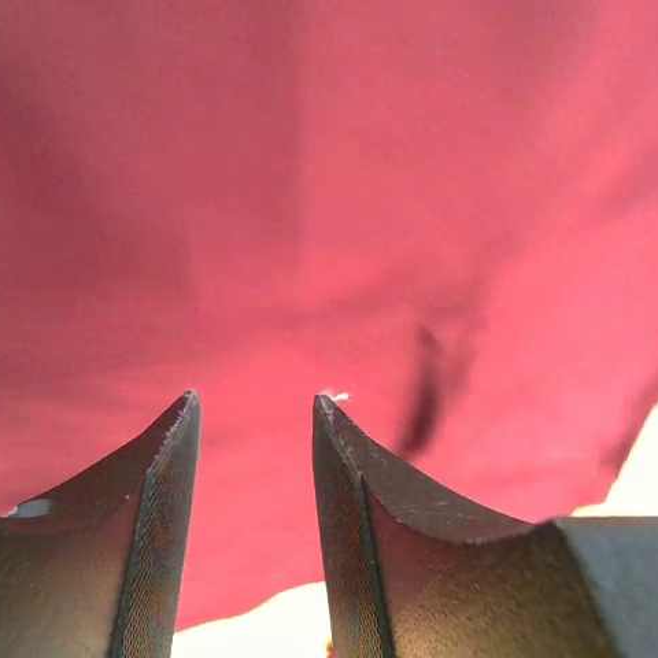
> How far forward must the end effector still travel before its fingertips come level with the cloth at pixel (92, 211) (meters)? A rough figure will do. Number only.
0.05
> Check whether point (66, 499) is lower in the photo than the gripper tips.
yes
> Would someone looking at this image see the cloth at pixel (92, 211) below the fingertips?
no
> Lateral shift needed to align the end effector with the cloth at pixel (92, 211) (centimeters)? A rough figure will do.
5 left
